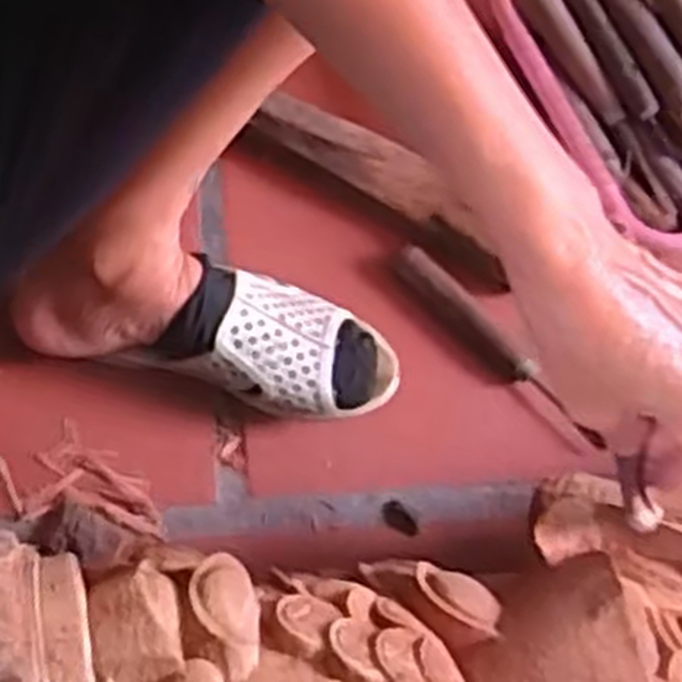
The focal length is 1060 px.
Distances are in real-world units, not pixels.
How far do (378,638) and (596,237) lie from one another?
0.189 meters

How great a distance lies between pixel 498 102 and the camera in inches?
15.55

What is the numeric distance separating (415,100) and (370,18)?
3.7cm

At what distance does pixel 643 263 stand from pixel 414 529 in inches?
10.94

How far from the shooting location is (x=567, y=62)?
0.724m

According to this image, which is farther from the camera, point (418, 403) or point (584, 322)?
point (418, 403)

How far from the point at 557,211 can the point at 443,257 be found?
1.021 ft

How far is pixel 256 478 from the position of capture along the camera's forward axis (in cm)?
67.5

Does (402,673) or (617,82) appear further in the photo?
(617,82)

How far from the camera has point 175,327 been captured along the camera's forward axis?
0.623 metres

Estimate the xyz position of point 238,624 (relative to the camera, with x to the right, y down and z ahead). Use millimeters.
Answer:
(-42, 112, 446)

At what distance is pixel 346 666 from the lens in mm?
450

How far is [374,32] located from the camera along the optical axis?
38.0 cm

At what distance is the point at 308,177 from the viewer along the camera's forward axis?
728 millimetres

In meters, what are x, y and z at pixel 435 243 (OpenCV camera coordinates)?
(0.063, -0.067, 0.717)

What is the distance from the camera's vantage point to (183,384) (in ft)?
2.211

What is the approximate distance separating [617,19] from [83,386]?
44.1 cm

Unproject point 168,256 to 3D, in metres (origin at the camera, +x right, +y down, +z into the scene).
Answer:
(-0.099, -0.049, 0.601)

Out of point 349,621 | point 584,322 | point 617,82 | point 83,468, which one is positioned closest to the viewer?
point 584,322

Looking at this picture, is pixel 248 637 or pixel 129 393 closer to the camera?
pixel 248 637

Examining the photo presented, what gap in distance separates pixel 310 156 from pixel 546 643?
0.369m

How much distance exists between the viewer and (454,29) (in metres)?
0.383

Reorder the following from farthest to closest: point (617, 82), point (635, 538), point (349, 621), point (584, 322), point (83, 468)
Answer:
point (617, 82), point (83, 468), point (635, 538), point (349, 621), point (584, 322)
